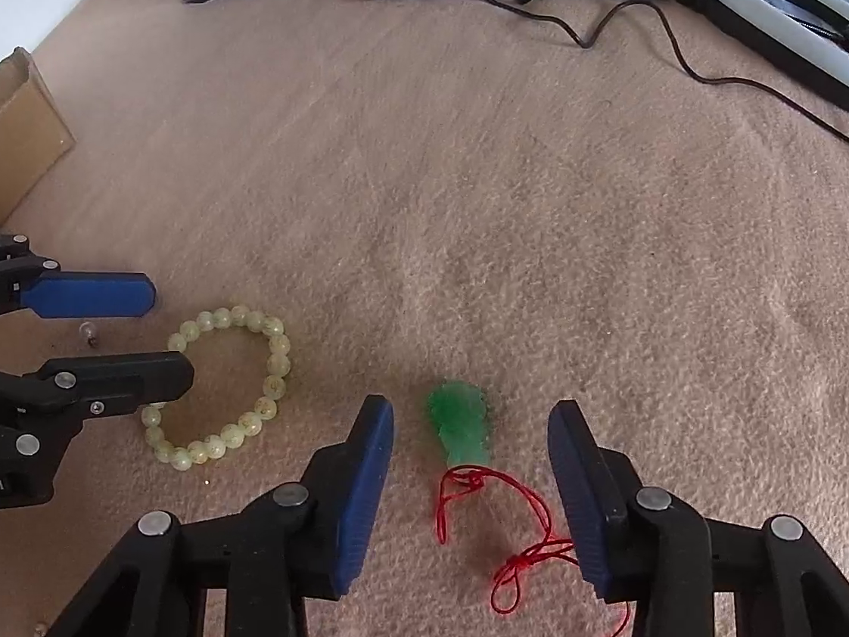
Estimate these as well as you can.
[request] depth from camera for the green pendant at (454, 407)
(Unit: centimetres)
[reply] Roughly 13.7 cm.
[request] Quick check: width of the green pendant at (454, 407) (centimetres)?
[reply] Somewhere near 1.6 cm.
